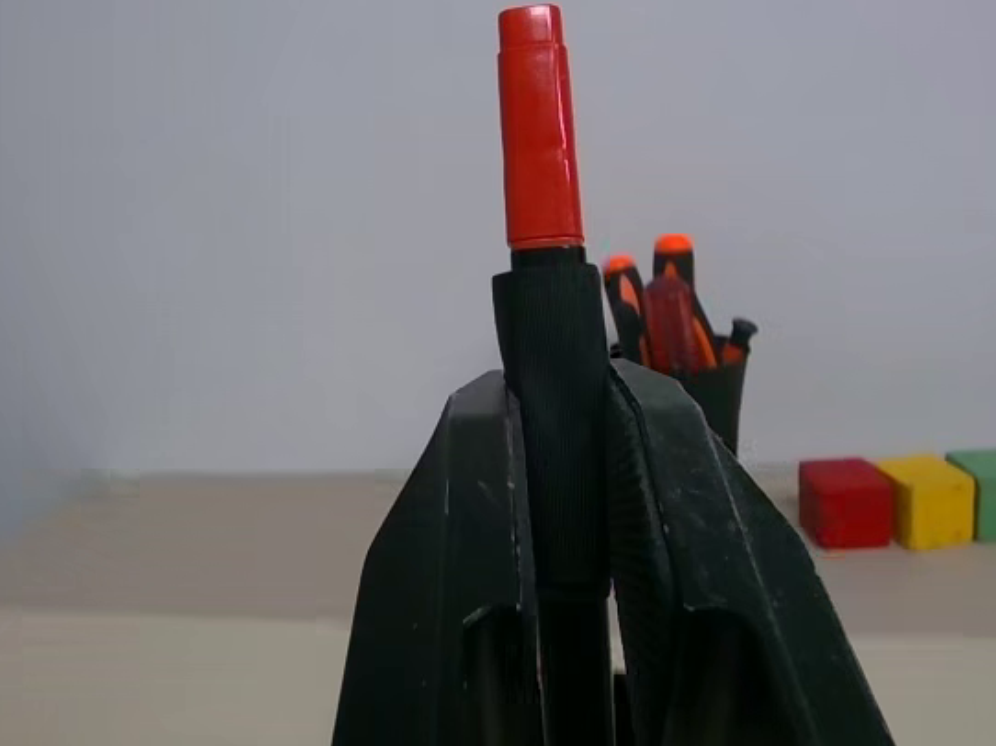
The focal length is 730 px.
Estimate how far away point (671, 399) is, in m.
0.081
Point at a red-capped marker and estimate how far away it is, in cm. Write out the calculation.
Pixel: (537, 136)
Endpoints: (526, 6), (546, 247)
Apparent size = √((546 - 526)² + (247 - 6)²) = 242 px
Physical size ≈ 3.4 cm
Depth = focal length · physical size / apparent size = 730 · 3.4 / 242 = 10.3 cm
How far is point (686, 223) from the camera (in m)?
0.493
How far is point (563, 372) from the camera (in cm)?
9.1
